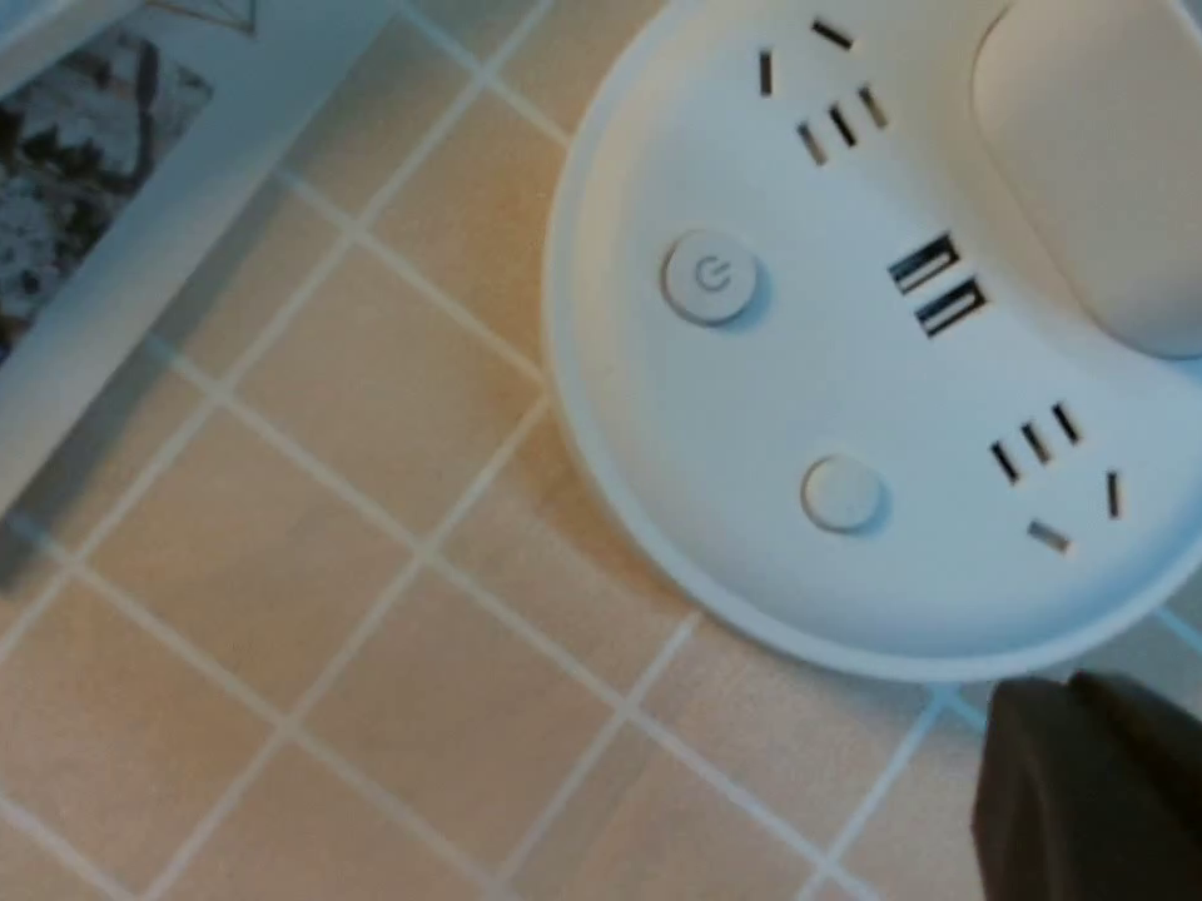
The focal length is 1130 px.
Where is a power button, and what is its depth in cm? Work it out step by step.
Pixel: (711, 267)
Endpoints: (669, 258), (752, 299)
Size in the image = sqrt((752 - 669)^2 + (299 - 258)^2) = 93 px
Physical size ≈ 1.5 cm
Depth = focal length * physical size / size in the image = 1130 * 1.5 / 93 = 18.2 cm
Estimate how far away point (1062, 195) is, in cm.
17.2
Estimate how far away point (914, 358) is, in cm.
18.2
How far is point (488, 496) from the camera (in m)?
0.20
